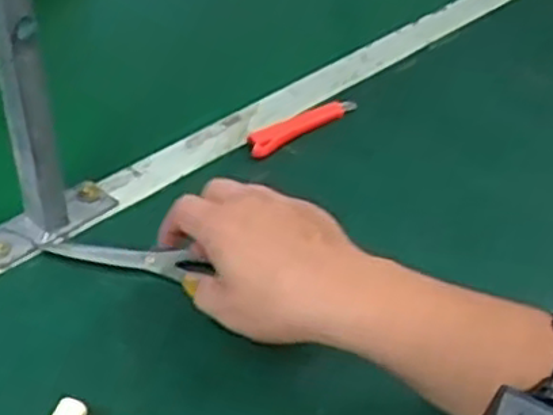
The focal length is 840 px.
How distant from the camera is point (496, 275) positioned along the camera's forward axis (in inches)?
25.86

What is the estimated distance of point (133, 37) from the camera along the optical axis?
60.81 inches

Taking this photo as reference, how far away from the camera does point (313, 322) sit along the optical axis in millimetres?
460

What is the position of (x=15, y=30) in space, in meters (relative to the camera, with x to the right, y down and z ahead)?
(-0.160, -0.108, 0.508)

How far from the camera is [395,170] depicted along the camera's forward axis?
730 mm

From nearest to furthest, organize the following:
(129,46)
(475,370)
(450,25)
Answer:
1. (475,370)
2. (450,25)
3. (129,46)

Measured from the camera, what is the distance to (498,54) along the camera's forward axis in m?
0.906

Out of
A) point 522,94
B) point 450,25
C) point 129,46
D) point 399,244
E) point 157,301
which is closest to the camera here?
point 157,301

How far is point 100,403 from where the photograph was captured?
49.1 cm

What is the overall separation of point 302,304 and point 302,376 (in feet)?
0.265

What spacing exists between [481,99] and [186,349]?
43.2 centimetres

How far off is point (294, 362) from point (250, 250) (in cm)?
9.4

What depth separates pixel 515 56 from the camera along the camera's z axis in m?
0.905

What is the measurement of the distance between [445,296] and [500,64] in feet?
1.585

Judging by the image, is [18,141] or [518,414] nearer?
[518,414]

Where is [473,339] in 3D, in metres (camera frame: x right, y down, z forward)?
(0.105, 0.071, 0.457)

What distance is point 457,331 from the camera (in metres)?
0.458

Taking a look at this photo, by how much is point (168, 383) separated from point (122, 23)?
1029 millimetres

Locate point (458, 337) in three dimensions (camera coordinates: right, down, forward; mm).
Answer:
(98, 70, 457)

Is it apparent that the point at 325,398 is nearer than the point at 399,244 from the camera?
Yes

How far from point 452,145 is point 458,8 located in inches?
11.40

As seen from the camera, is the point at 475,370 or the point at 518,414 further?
the point at 475,370

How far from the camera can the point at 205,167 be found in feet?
2.273
